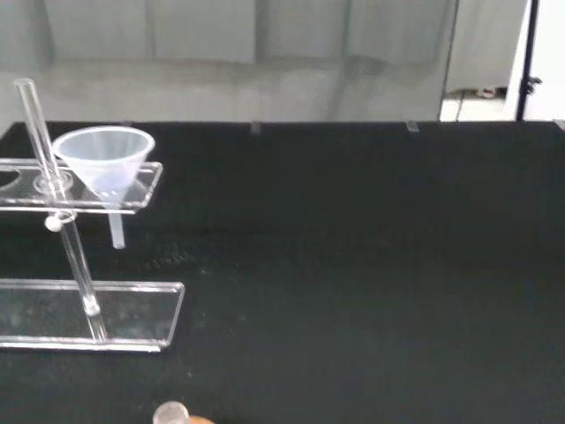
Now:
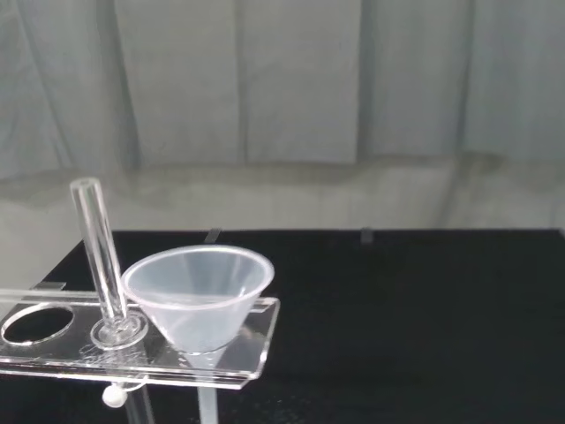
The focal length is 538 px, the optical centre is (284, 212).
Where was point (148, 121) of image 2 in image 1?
[61, 17]
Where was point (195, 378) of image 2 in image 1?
[106, 208]
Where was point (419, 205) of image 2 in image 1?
[312, 102]
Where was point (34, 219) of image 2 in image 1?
out of view
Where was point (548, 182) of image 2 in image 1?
[416, 83]
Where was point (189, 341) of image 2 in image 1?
[100, 184]
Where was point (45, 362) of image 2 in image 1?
[5, 200]
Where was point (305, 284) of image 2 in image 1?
[202, 165]
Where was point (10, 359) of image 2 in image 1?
out of view
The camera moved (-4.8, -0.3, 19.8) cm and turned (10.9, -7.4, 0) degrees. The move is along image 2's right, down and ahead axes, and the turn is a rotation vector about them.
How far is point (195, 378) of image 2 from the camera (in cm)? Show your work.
Same point in image 1: (106, 208)
Lens distortion: small
With the camera's turn undone = (106, 208) rotated by (-10.9, 7.4, 0) degrees = (178, 310)
Parallax in y = 310 − 378 = -68 px
Pixels from centre = 310 − 212 = 98 px
Depth = (focal length × move down − pixels from centre × move ahead) ÷ parallax = (538 × (-0.3) − 98 × 19.8) ÷ (-68) = (-161.4 − 1940.4) ÷ (-68) = -2101.8 ÷ (-68) = 30.9 cm
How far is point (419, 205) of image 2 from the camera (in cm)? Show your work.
Same point in image 1: (312, 102)
Lens distortion: small
With the camera's turn undone = (312, 102) rotated by (-10.9, 7.4, 0) degrees = (381, 205)
Parallax in x = 381 − 419 = -38 px
Pixels from centre = 381 − 284 = 97 px
Depth = (focal length × move right − pixels from centre × move ahead) ÷ parallax = (538 × (-4.8) − 97 × 19.8) ÷ (-38) = (-2582.4 − 1920.6) ÷ (-38) = -4503 ÷ (-38) = 118.5 cm
